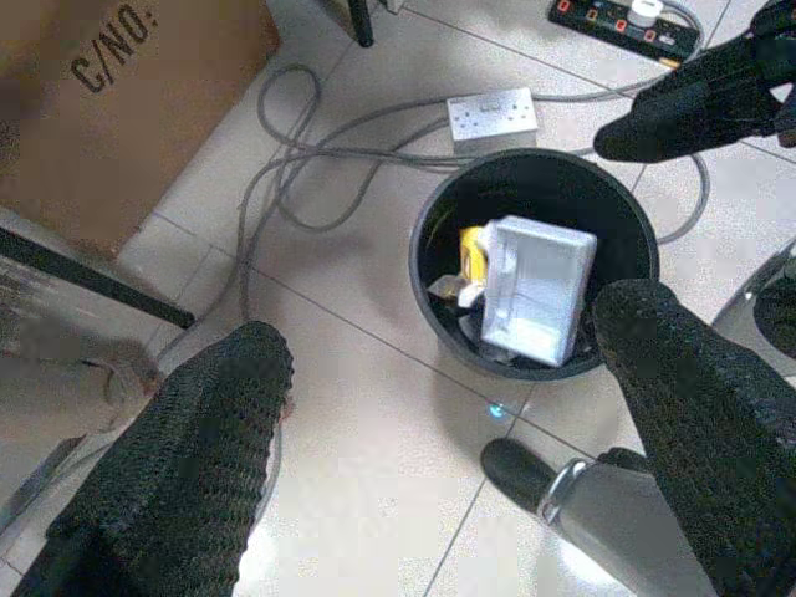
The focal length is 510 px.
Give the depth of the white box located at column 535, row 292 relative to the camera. approx. 55.2 cm
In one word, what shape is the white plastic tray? Rectangular
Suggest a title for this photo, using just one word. Bin
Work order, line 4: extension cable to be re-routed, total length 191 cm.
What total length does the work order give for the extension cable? The work order gives a total length of 191 cm.
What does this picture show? A black bin holding a white plastic tray and other rubbish stands on a tiled floor among grey cables, with dark gripper fingers reaching in from the edges.
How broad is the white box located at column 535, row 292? approx. 10.4 cm
